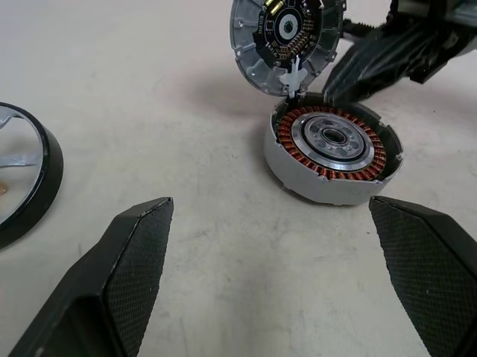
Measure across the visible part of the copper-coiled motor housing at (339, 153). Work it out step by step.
True size ≈ 9.0 cm
Edges: (266, 135), (398, 168)
Size in the image = √((398 - 266)² + (168 - 135)²) = 136 px
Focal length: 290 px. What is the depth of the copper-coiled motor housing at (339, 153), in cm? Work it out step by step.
Distance = focal length × true size / size in the image = 290 × 9.0 / 136 = 19.2 cm
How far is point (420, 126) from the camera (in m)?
0.27
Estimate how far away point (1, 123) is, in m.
0.16
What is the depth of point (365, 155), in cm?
19.9
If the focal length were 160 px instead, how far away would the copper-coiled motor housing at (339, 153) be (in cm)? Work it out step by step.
Distance = focal length × true size / size in the image = 160 × 9.0 / 136 = 10.6 cm
